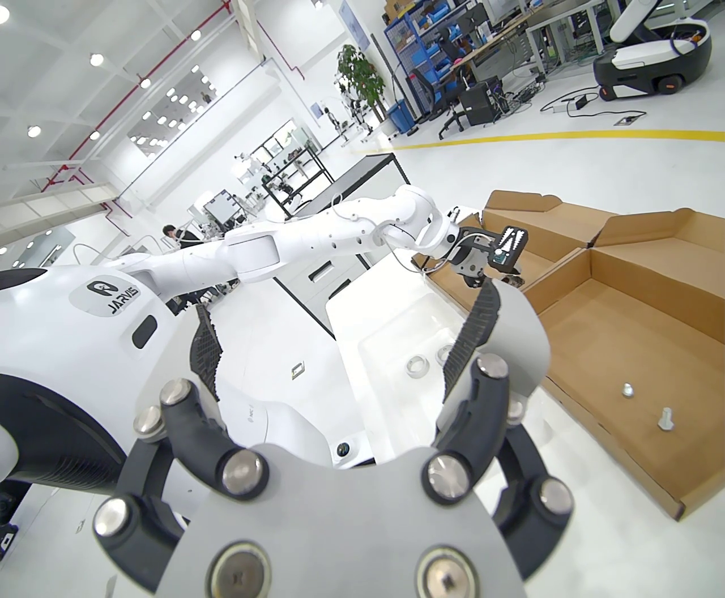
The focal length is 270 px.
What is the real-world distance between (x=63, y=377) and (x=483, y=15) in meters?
4.65

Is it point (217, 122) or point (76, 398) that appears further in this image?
point (217, 122)

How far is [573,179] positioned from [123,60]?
614.6cm

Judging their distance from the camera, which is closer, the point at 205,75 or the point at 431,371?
the point at 431,371

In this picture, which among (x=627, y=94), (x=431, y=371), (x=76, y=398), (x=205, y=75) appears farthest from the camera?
(x=205, y=75)

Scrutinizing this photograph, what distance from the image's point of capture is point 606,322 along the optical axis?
40.4 centimetres

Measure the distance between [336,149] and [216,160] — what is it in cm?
248.3

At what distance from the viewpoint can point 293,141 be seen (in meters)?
5.54

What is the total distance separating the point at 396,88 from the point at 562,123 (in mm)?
2891

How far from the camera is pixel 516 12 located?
3.00m

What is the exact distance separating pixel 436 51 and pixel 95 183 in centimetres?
673.2

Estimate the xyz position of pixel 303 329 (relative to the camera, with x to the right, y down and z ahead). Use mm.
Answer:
(-408, 357, 2446)

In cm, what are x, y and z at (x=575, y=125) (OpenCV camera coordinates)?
(188.4, -136.1, 209.7)

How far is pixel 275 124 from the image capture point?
18.045 ft

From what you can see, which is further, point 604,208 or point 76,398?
point 604,208

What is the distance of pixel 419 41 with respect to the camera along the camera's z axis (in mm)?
3448

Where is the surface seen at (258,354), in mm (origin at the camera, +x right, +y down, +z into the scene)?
(-876, 620, 2646)

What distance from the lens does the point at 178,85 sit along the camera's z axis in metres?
5.09

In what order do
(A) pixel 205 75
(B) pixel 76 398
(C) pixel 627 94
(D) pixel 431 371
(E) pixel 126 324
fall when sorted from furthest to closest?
(A) pixel 205 75 > (C) pixel 627 94 > (D) pixel 431 371 > (E) pixel 126 324 > (B) pixel 76 398

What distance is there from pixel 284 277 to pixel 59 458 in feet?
3.01

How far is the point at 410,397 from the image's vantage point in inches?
20.65

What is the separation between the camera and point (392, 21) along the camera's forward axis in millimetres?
3538

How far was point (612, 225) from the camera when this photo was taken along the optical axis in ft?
1.41
